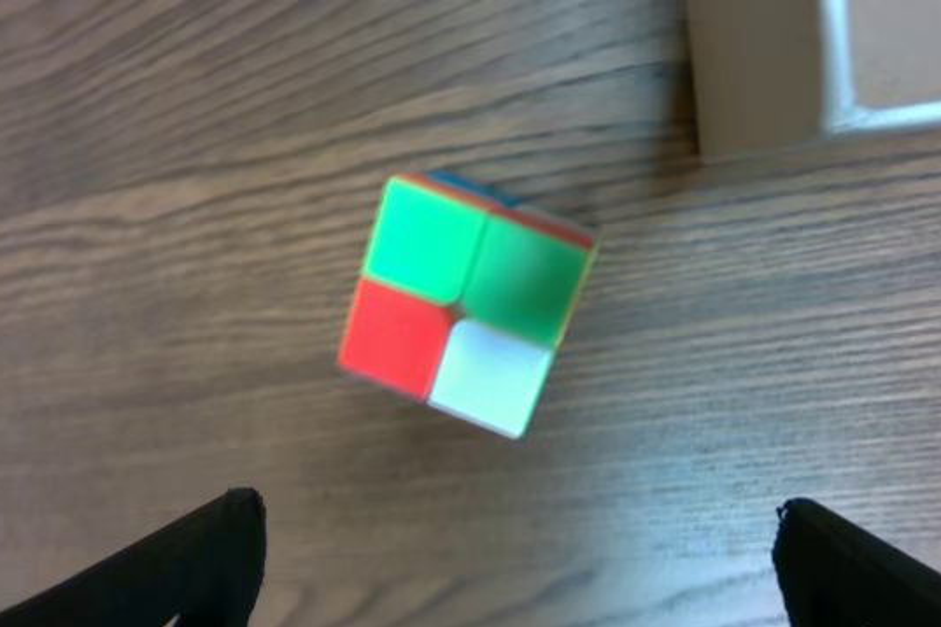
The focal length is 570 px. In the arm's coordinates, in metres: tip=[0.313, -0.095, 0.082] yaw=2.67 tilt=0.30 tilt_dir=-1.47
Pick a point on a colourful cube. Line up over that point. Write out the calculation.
Colourful cube: at (477, 263)
Spot straight below the gripper: (568, 365)
Gap right in the image ~ -0.017 m
Gap up in the image ~ 0.037 m
Image right, in the arm's axes = (cos(yaw), sin(yaw)) = (cos(2.67), sin(2.67)) = (-0.891, 0.454)
Image up, in the arm's axes = (-sin(yaw), cos(yaw)) = (-0.454, -0.891)
Move = gap right * image right + gap up * image up = -0.017 * (-0.891, 0.454) + 0.037 * (-0.454, -0.891) = (-0.002, -0.041) m
Goal = tip + move = (0.313, -0.095) + (-0.002, -0.041) = (0.311, -0.136) m
Distance to move = sqrt((-0.002)**2 + (-0.041)**2) = 0.041 m
Lined up before moving (within 0.02 m)? 0.041 >= 0.02, so no
